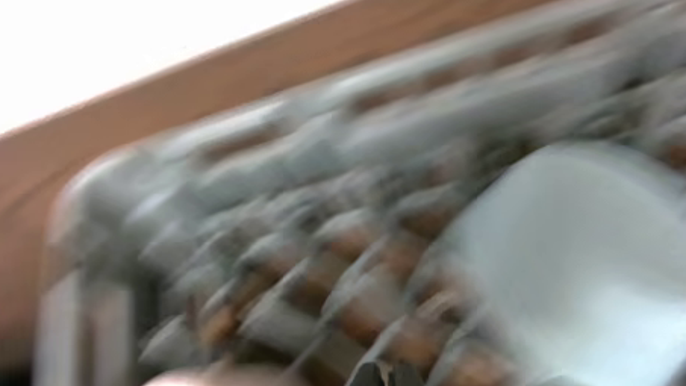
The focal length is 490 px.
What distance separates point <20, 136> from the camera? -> 0.480 meters
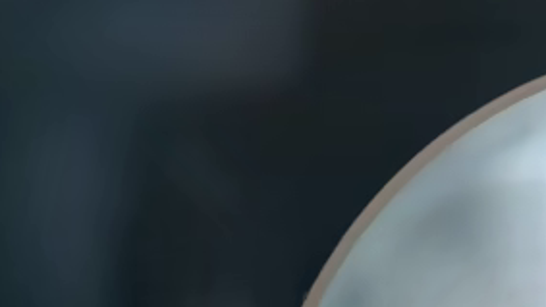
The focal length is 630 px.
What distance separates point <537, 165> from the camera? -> 0.113 meters
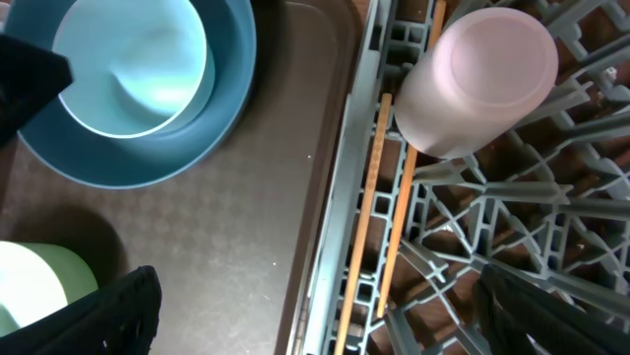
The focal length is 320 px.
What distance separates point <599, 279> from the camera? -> 0.229 meters
